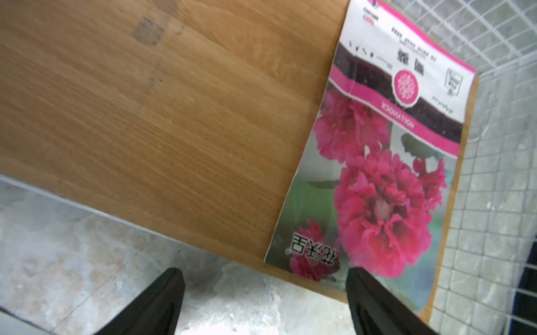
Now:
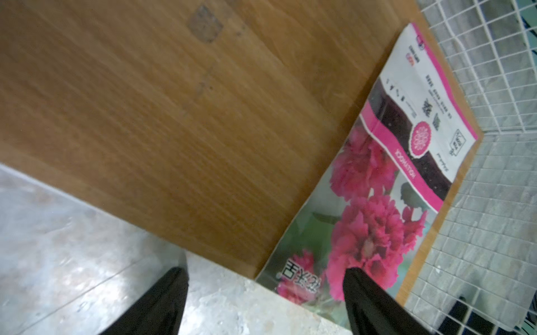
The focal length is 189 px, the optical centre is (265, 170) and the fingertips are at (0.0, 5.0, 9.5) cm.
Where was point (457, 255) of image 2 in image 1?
[509, 187]
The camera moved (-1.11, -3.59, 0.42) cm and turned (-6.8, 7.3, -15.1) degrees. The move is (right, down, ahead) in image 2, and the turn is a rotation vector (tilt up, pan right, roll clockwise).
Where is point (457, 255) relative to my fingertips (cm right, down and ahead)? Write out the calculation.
Same point in image 1: (509, 187)
Lens distortion: small, but non-square pixels can throw off triangulation
Depth by eye: about 21.4 cm
Right of the camera: about 21.9 cm
Down from the camera: about 9.0 cm
Offset = (right, down, depth) - fingertips = (21.9, 9.0, 21.4) - (0.0, 5.0, 9.5) = (21.9, 4.0, 11.9) cm
If I closed now, would that point be between the fingertips? no
